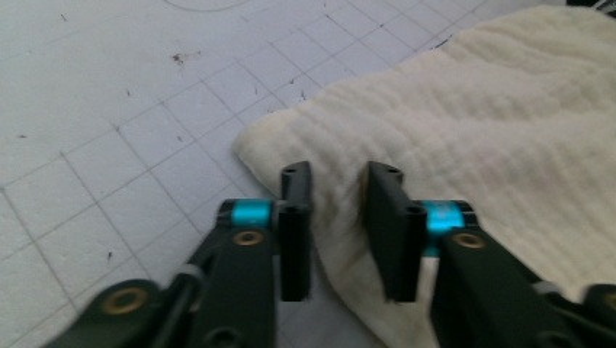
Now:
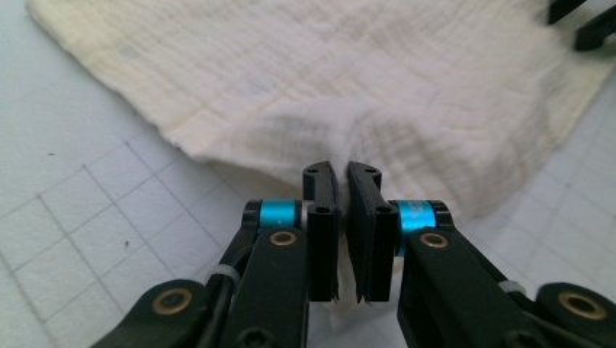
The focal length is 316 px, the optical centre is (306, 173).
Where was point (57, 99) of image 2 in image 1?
[34, 69]
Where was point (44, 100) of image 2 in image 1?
[18, 69]
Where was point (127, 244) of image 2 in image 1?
[109, 256]
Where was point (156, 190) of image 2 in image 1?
[149, 189]
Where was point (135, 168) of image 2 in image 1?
[126, 161]
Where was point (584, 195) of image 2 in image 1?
out of view
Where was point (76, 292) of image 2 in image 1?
[40, 316]
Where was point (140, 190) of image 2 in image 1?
[130, 188]
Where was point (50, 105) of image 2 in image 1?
[25, 75]
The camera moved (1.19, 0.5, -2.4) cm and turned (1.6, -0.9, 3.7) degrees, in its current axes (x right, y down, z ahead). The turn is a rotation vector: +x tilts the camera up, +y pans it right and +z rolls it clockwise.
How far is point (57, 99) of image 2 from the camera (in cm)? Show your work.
In image 1: (34, 69)
Lens distortion: small
Without the rotation = (34, 69) rotated by (-1.6, 0.9, -3.7) degrees = (39, 97)
Disparity in x = 39 − 57 = -18 px
Pixels from centre = 39 − 306 = -267 px
Depth = (focal length × move right − pixels from centre × move ahead) ÷ disparity = (316 × 1.19 − (-267) × (-2.4)) ÷ (-18) = (376.04 − 640.8) ÷ (-18) = -264.76 ÷ (-18) = 14.7 cm
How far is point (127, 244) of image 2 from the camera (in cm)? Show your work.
In image 1: (109, 256)
Lens distortion: small
Without the rotation = (109, 256) rotated by (-1.6, 0.9, -3.7) degrees = (120, 277)
Disparity in y = 277 − 244 = 33 px
Pixels from centre = 277 − 173 = 104 px
Depth = (focal length × move down − pixels from centre × move ahead) ÷ disparity = (316 × 0.5 − 104 × (-2.4)) ÷ 33 = (158 − (-249.6)) ÷ 33 = 407.6 ÷ 33 = 12.4 cm
